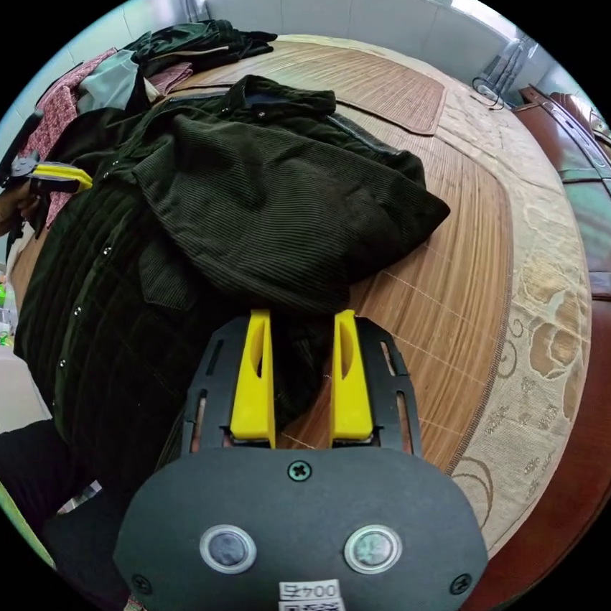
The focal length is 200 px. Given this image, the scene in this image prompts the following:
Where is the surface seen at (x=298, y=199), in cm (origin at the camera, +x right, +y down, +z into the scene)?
(-0.7, -10.5, 18.3)

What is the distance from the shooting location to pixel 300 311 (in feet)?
0.49

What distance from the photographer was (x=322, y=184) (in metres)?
0.19

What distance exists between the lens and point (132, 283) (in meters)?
0.17

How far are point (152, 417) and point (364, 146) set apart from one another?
41.2 centimetres

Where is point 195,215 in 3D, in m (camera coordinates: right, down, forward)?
(-0.115, -0.096, 0.180)

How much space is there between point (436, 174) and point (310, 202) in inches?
8.91

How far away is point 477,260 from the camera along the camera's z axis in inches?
7.93

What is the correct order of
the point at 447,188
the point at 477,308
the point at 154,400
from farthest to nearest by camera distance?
1. the point at 447,188
2. the point at 477,308
3. the point at 154,400

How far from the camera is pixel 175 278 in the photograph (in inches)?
6.84

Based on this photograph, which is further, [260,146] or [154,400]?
[260,146]

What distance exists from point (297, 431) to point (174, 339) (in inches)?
5.83

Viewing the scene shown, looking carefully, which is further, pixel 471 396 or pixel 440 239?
pixel 440 239

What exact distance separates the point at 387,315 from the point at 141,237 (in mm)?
291

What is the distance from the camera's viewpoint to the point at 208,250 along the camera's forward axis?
167 millimetres

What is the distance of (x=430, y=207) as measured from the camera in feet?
0.59

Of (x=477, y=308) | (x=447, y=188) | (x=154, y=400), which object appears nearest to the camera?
(x=154, y=400)

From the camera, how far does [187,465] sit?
1.55 inches

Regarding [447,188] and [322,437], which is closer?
[322,437]

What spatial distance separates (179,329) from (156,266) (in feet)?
0.25

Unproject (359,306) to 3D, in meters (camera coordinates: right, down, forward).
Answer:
(0.053, 0.001, 0.191)

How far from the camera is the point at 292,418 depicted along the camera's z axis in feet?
0.51

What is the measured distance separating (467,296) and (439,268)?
49mm
